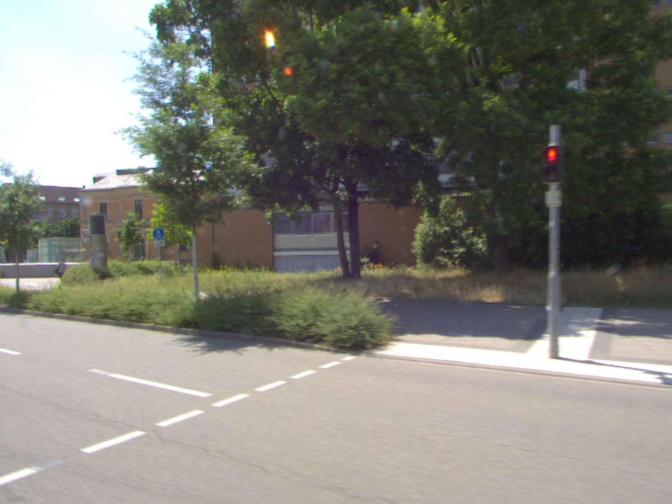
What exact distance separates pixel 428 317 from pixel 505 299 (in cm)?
338

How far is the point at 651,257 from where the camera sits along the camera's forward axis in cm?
2026

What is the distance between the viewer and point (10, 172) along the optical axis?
1875cm

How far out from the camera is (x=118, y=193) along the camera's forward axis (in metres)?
64.8

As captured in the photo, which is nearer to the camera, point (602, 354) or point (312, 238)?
point (602, 354)

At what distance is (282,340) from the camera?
883cm

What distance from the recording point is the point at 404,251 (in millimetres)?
29269

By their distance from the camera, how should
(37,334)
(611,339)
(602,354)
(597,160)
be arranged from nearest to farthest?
1. (602,354)
2. (611,339)
3. (37,334)
4. (597,160)

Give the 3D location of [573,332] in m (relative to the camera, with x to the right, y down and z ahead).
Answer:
(4.69, 1.53, 8.59)

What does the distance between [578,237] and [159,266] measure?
30382 millimetres

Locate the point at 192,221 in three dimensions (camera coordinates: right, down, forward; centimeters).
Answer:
(-348, -71, 1132)

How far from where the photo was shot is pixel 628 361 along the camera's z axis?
21.3 ft

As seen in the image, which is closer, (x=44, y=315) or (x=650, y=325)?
(x=650, y=325)

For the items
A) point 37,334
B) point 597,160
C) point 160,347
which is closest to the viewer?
point 160,347

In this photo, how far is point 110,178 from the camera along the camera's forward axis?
67756 mm

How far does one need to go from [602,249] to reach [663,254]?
3153 millimetres

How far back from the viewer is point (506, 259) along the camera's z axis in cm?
1865

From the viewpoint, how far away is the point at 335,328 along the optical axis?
323 inches

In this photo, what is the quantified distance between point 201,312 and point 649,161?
583 inches

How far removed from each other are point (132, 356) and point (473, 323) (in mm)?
6997

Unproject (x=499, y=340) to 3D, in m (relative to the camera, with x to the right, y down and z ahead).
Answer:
(3.10, 1.61, 8.36)

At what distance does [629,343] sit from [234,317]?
7613mm

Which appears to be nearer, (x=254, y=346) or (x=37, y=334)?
(x=254, y=346)
